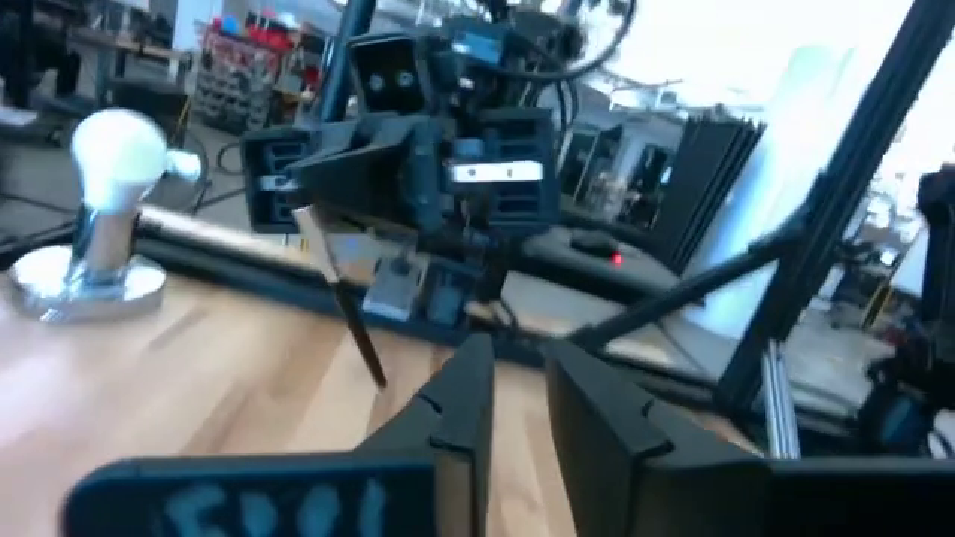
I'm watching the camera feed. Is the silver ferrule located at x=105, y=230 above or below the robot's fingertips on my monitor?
above

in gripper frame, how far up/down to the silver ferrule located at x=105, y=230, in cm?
3.9 centimetres down

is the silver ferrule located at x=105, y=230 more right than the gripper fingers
no

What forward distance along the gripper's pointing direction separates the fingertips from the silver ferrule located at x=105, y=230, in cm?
25.9 centimetres

